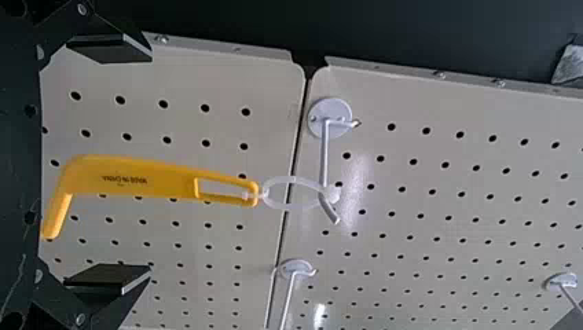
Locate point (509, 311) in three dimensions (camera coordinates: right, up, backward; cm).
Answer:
(28.4, -19.3, -38.5)

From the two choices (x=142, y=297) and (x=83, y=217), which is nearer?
(x=83, y=217)

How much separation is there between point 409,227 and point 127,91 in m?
0.269

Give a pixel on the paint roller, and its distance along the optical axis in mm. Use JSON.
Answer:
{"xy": [136, 180], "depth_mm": 144}

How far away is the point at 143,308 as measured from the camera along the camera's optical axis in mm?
341

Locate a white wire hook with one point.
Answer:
[325, 154]

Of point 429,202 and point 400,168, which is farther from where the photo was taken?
point 429,202

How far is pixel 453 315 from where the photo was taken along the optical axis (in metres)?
0.383

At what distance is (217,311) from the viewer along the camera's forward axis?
35.2cm

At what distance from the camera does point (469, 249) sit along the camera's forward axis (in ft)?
1.027

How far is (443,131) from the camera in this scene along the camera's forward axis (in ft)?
0.770

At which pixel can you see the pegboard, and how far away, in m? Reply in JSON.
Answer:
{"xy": [447, 206], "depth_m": 0.278}

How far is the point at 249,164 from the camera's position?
0.242 m

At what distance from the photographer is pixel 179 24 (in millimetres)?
210

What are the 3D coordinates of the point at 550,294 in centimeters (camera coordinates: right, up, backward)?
(32.4, -16.4, -37.0)

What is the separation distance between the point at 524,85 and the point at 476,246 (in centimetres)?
16.9

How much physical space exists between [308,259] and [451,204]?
5.87 inches

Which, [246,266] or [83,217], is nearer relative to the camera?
[83,217]

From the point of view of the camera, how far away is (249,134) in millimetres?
227

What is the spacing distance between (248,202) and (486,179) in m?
0.225
